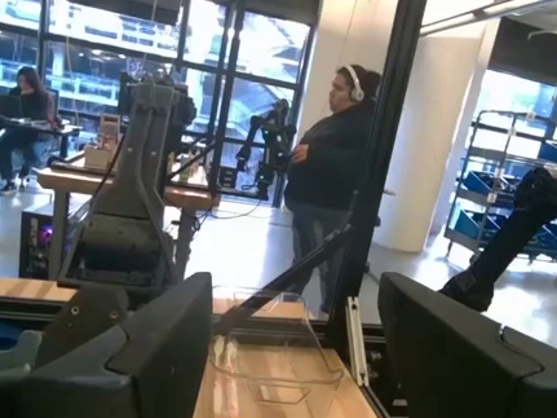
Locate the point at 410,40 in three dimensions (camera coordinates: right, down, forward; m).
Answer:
(0.207, -0.264, 0.668)

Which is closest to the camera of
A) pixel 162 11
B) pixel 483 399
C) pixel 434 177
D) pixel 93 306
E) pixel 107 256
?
pixel 483 399

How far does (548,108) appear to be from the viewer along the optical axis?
4.657m

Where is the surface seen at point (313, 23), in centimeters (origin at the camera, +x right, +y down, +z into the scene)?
(35.3, -189.4, 433.7)

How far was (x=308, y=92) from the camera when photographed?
14.388 feet

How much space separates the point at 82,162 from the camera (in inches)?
84.92

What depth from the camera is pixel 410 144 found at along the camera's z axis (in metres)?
4.270

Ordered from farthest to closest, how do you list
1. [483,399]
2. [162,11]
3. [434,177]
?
[434,177] > [162,11] > [483,399]

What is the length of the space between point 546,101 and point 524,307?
2368 millimetres

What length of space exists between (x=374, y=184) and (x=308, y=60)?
13.109 feet

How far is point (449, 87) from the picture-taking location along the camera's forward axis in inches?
163.67

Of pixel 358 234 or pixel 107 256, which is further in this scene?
pixel 358 234

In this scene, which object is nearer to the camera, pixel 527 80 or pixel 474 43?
pixel 474 43

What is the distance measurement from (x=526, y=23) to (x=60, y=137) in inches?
189.80

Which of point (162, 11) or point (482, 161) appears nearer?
point (162, 11)

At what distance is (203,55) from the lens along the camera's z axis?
153.11 inches

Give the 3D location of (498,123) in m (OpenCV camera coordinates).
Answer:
(2.380, -0.924, 4.616)

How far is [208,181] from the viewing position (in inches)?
87.83

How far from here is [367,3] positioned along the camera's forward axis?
4.301 metres

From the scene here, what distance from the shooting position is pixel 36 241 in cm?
233.4

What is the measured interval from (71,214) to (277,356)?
63.36 inches

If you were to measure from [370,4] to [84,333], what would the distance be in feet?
15.406

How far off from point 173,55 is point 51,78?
3.791 feet
